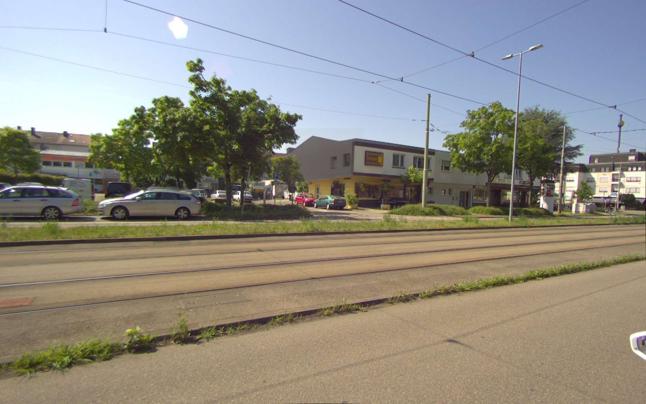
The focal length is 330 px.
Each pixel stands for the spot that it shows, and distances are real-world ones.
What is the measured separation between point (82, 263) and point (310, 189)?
39779 millimetres

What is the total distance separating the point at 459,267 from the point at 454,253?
182 centimetres

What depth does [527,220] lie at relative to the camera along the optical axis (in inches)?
797

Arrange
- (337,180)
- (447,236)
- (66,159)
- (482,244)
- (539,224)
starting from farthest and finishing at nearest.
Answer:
(66,159), (337,180), (539,224), (447,236), (482,244)

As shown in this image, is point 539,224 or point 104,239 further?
point 539,224

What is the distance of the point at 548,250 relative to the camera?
1000cm

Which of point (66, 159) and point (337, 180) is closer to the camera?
point (337, 180)

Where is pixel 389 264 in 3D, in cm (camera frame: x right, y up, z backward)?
(142, -128, -738)

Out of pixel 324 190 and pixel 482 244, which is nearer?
pixel 482 244

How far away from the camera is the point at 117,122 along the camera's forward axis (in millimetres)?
39358

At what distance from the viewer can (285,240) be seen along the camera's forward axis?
10100mm

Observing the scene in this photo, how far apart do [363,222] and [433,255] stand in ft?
19.0

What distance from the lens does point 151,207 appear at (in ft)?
54.6

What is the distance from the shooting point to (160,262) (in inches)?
268

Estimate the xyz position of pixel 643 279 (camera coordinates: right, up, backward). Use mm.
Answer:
(6527, -1486, -6789)

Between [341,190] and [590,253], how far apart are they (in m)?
31.3

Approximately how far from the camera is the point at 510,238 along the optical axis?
12451mm

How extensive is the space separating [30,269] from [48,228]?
13.1 ft

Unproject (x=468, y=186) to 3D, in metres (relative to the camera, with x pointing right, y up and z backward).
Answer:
(20.24, 2.49, -46.96)

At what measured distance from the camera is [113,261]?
21.5ft

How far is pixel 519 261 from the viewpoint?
26.6 feet

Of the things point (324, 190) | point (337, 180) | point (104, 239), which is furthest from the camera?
point (324, 190)

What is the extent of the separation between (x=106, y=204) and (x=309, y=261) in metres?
13.1
